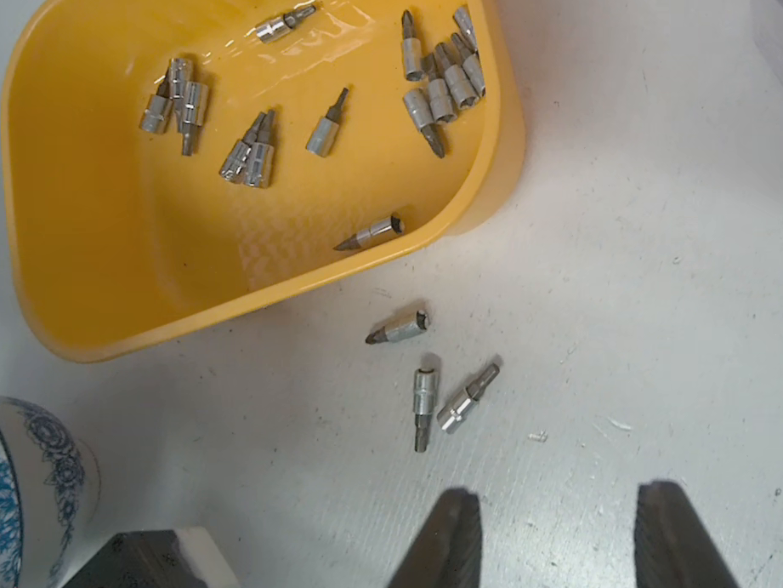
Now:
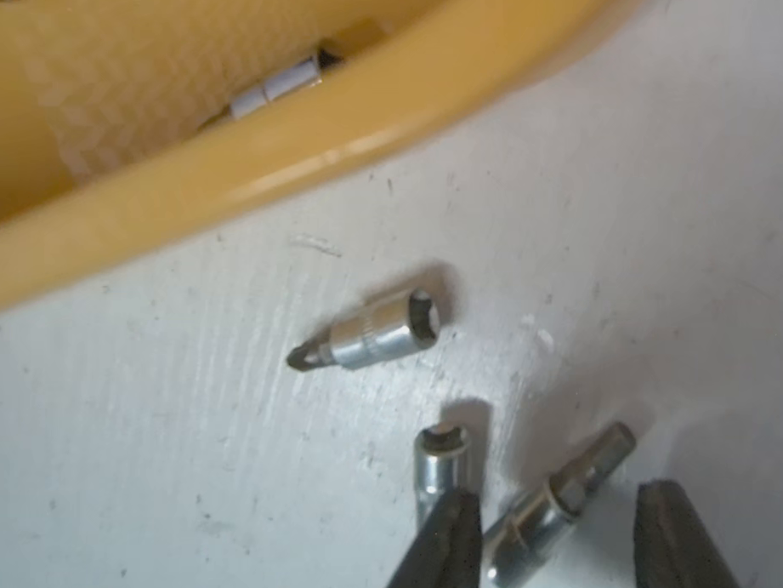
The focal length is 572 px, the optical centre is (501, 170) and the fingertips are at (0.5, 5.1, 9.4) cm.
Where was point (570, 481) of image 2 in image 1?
[474, 386]
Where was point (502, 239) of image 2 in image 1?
[453, 290]
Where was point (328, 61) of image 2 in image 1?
[395, 221]
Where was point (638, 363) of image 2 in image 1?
[503, 341]
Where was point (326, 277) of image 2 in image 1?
[382, 306]
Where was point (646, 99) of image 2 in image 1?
[510, 239]
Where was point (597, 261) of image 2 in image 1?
[489, 300]
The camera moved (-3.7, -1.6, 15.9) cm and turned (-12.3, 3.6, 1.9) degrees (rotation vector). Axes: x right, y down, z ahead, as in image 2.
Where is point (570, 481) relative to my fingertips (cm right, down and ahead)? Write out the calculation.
Match in image 1: (474, 386)
Lens distortion: small
Without the rotation = (474, 386) rotated by (12.3, -3.6, -1.9) degrees = (445, 256)
Parallax in y = 256 - 481 = -225 px
Pixels from centre = 256 - 170 = 86 px
Depth = (focal length * move down - pixels from centre * move ahead) / parallax = (572 * (-1.6) - 86 * 15.9) / (-225) = (-915.2 - 1367.4) / (-225) = -2282.6 / (-225) = 10.1 cm
Right of the camera ~ 1.2 cm
Down from the camera ~ 5.1 cm
Offset = (right, down, depth) - fingertips = (1.2, 5.1, 10.1) - (0.5, 5.1, 9.4) = (0.7, 0.0, 0.7) cm
Between the fingers? maybe
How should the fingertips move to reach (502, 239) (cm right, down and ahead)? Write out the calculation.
Match in image 1: (453, 290)
Lens distortion: small
Without the rotation = (453, 290) rotated by (12.3, -3.6, -1.9) degrees = (420, 168)
Parallax in x = 420 - 502 = -82 px
Pixels from centre = 420 - 501 = -81 px
Depth = (focal length * move right - pixels from centre * move ahead) / parallax = (572 * (-3.7) - (-81) * 15.9) / (-82) = (-2116.4 - (-1287.9)) / (-82) = -828.5 / (-82) = 10.1 cm
Right of the camera = (x - centre x) * depth / focal length = (502 - 501) * 10.1 / 572 = 0.0 cm
Down from the camera = (y - centre y) * depth / focal length = (239 - 170) * 10.1 / 572 = 1.2 cm
Offset = (right, down, depth) - fingertips = (0.0, 1.2, 10.1) - (0.5, 5.1, 9.4) = (-0.5, -3.9, 0.7) cm
Between the fingers? no
